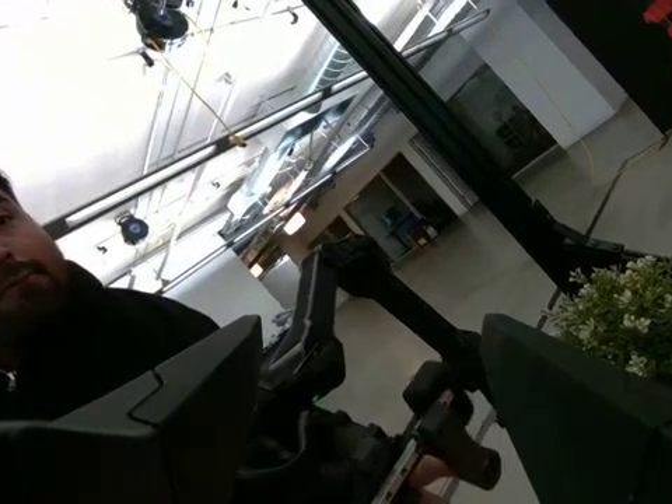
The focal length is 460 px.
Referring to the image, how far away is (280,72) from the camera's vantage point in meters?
4.33

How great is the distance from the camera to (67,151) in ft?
10.14

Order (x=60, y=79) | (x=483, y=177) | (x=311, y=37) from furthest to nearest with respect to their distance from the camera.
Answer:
(x=311, y=37) → (x=60, y=79) → (x=483, y=177)

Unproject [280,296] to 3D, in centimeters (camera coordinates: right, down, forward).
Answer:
(-67.8, 54.1, 553.0)

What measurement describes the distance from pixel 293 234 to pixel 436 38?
2.79 metres

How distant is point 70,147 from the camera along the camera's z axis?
308.5 cm

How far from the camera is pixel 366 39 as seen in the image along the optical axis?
54.7 cm

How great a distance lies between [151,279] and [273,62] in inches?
109.26

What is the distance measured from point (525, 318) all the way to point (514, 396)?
323.5 centimetres

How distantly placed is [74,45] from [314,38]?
93.16 inches

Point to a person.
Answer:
[3, 293]

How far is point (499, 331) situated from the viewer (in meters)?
0.10

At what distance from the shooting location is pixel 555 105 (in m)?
4.94

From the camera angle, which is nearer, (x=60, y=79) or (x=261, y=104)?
(x=60, y=79)

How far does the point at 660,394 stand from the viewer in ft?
0.22

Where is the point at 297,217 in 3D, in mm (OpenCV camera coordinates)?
(-471, -416, 5522)

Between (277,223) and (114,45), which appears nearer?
(114,45)

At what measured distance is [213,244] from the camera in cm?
535.3
